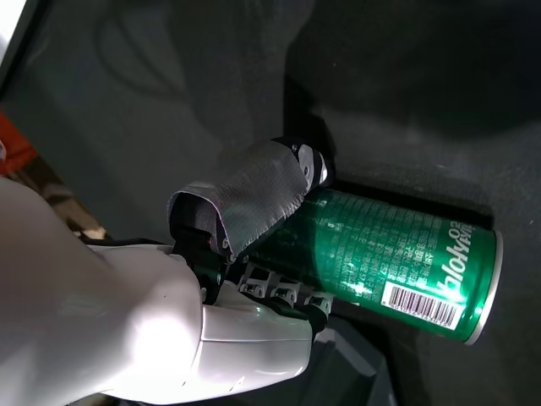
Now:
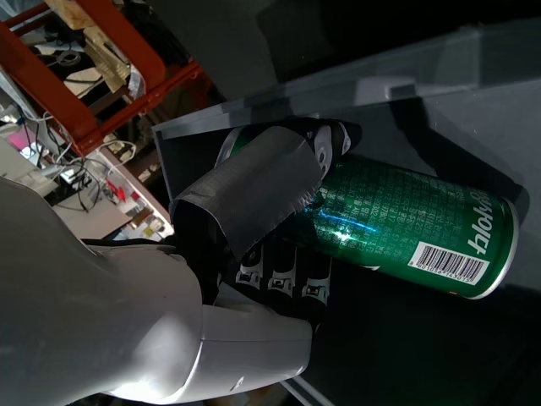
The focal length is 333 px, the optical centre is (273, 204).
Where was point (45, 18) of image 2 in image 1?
out of view
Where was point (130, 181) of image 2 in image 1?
out of view
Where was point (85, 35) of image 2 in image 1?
out of view
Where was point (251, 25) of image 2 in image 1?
[127, 208]
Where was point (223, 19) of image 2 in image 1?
[103, 195]
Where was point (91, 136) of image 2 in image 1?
out of view
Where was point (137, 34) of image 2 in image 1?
out of view
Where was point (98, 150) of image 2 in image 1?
out of view
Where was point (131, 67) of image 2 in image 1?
out of view
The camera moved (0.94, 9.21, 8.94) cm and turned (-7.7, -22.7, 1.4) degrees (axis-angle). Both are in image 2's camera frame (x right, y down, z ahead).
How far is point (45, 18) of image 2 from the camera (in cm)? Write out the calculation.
Same point in image 1: out of view, so can't triangulate
Estimated depth ≈ 103.1 cm
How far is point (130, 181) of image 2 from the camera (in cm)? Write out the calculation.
Same point in image 1: out of view, so can't triangulate
Estimated depth ≈ 123.7 cm
